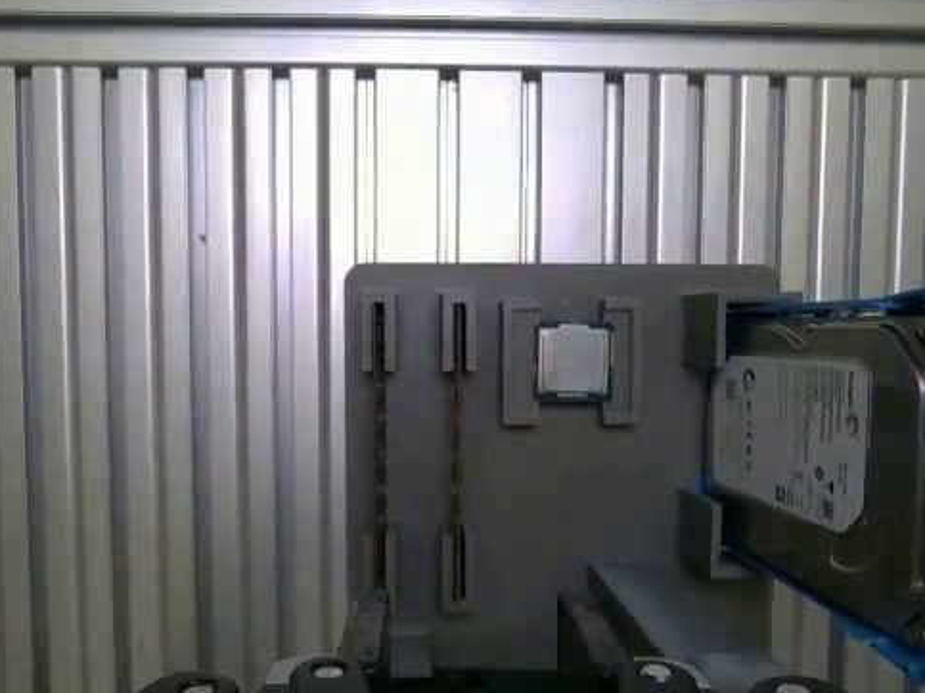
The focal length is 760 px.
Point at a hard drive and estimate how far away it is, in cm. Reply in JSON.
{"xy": [843, 481], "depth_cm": 25.5}
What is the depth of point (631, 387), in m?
0.348
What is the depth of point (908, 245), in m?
0.365
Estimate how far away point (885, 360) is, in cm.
23.2
